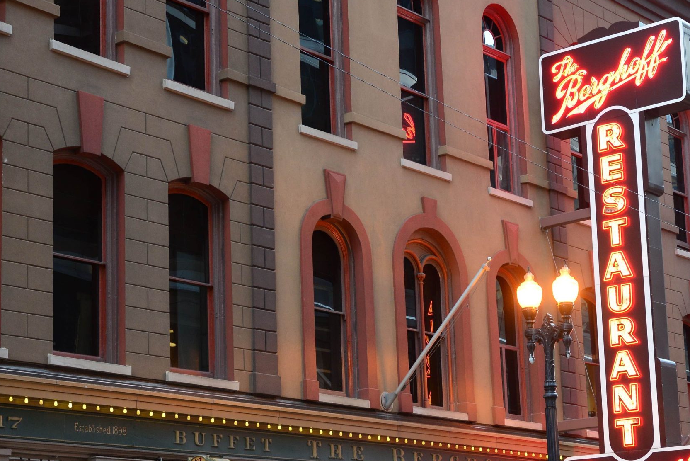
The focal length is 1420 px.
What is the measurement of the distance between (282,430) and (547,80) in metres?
10.5

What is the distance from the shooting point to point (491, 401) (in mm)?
25822

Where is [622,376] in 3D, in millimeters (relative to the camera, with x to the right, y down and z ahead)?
(5183, 2722, 26338)

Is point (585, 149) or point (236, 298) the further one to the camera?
point (585, 149)

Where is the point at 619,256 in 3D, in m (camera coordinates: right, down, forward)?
(5.23, 0.49, 26.88)

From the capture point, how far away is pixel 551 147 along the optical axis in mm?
28885

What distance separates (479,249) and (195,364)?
7293 mm

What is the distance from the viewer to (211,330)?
836 inches

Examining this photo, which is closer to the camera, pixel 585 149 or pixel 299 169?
pixel 299 169

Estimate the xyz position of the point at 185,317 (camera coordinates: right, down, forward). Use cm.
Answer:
(-234, 128, 2103)

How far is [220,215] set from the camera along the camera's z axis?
21760 mm

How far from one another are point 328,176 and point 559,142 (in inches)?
290

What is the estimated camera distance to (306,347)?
2233 cm

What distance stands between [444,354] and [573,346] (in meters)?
3.99

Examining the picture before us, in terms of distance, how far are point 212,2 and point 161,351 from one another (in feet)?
18.9

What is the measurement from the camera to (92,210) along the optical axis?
792 inches

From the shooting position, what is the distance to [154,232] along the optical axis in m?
20.5

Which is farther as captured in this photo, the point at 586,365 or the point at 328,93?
the point at 586,365

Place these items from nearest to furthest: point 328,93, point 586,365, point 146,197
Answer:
point 146,197
point 328,93
point 586,365

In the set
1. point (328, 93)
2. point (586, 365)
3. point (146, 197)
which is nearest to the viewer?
point (146, 197)

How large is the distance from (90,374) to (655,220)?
12.8m

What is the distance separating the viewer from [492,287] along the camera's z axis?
26.5 metres

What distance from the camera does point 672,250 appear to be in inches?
1254
